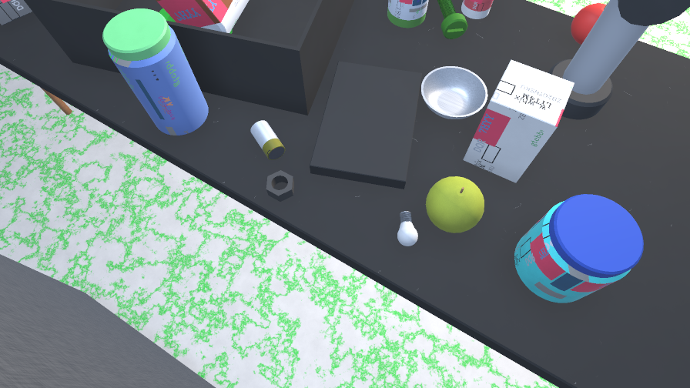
[INFO] distance from camera to point [242, 208] (inches): 61.7
[INFO] the bulb located at [406, 230] → point [74, 119] length (inches): 70.7
[INFO] the box located at [518, 120] depth (inches): 17.9
[INFO] the battery located at [267, 140] range from camera (inches): 21.4
[INFO] d(the box located at [518, 120], the battery located at [267, 140]) (inches): 11.9
